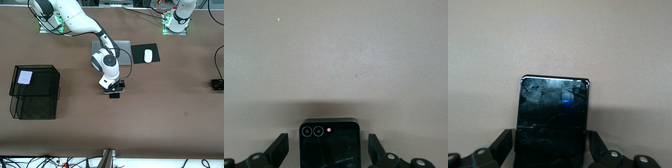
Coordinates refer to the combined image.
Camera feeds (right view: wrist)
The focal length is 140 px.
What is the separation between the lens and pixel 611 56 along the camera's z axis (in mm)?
149

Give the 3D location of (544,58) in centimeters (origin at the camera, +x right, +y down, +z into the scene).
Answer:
(-1.9, -2.9, 15.3)

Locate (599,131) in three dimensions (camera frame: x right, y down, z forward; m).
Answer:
(0.042, 0.051, 0.146)

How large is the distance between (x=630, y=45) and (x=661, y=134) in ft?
0.329

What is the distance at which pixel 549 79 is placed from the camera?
0.141 m

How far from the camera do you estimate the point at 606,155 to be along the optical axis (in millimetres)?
102

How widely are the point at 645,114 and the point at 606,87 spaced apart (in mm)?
51

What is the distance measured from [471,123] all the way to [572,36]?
153 millimetres

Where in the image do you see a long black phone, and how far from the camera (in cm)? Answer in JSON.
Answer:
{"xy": [553, 119], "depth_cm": 13.8}

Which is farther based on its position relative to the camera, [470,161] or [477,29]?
[477,29]

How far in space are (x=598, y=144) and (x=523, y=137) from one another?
2.93 inches

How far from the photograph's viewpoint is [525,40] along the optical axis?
15.5 cm

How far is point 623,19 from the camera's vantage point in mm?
150

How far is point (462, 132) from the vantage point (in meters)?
0.155

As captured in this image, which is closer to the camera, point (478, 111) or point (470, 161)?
point (470, 161)

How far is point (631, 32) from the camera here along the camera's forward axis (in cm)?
14.9

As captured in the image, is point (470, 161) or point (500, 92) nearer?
point (470, 161)

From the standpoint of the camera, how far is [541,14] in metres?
0.156
